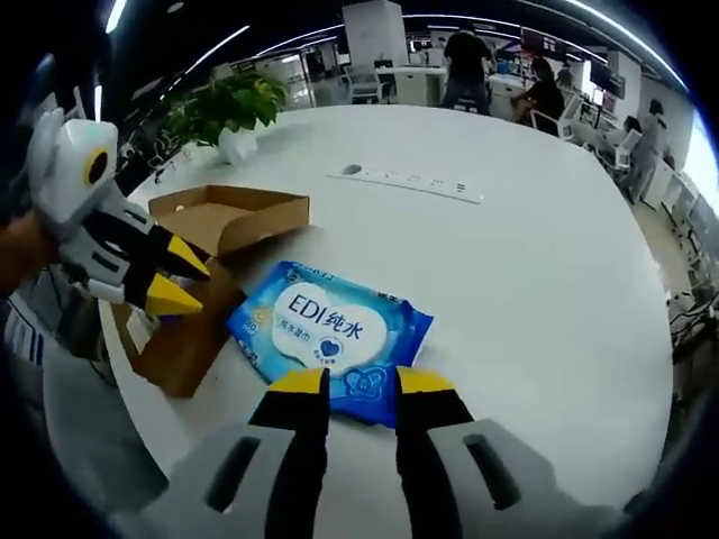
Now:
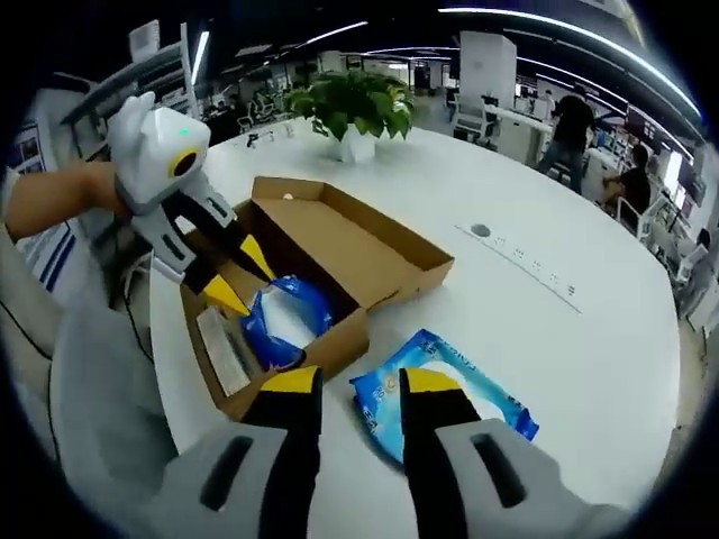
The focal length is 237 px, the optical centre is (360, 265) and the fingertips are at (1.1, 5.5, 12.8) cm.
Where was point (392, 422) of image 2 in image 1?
[269, 351]
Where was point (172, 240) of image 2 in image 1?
[102, 256]
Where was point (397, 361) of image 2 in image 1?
[260, 294]
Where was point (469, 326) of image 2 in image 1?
[338, 249]
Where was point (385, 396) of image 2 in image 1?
[257, 328]
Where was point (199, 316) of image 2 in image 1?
[128, 322]
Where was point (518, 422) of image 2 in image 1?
[404, 318]
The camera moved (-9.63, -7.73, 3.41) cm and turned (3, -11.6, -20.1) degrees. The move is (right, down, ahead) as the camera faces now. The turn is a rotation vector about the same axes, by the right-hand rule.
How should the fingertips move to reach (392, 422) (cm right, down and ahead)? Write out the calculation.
Same point in image 1: (269, 351)
Lens distortion: too large to triangulate
Estimated depth ≈ 17.1 cm
Right of the camera ≈ 2.8 cm
Down from the camera ≈ 13.6 cm
Offset = (right, down, depth) − fingertips = (2.8, 13.6, 17.1) − (1.1, 5.5, 12.8) = (1.7, 8.1, 4.3) cm
Between the fingers? no
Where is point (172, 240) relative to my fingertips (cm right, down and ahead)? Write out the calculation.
Same point in image 1: (102, 256)
Lens distortion: too large to triangulate
Estimated depth ≈ 14.4 cm
Right of the camera ≈ -14.9 cm
Down from the camera ≈ -2.0 cm
Offset = (right, down, depth) − fingertips = (-14.9, -2.0, 14.4) − (1.1, 5.5, 12.8) = (-16.0, -7.5, 1.6) cm
Between the fingers? no
